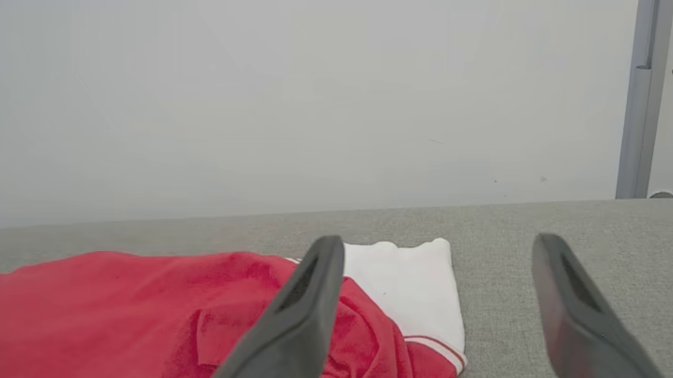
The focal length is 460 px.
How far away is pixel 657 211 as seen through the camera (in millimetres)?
391

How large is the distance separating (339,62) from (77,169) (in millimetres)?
381

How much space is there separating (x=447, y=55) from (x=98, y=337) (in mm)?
438

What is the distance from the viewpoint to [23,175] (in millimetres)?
697

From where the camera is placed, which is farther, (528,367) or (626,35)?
(626,35)

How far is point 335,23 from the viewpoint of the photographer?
547mm

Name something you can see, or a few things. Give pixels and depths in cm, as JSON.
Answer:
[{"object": "garment", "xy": [63, 357], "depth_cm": 30.4}]

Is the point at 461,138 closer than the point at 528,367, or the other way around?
the point at 528,367

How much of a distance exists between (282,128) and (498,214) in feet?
1.014

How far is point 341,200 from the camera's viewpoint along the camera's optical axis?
2.130 ft

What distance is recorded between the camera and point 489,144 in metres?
0.584

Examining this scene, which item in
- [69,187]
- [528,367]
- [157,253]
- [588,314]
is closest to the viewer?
[588,314]

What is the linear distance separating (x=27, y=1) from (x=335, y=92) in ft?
1.192

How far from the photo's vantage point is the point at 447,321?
11.68 inches

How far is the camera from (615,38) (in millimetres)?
504

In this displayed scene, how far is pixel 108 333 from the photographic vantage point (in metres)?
0.310

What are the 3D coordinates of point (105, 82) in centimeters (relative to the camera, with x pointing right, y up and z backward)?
(-27.8, 13.2, -61.9)

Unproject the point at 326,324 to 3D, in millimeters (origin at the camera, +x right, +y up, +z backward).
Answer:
(-2, -26, -93)
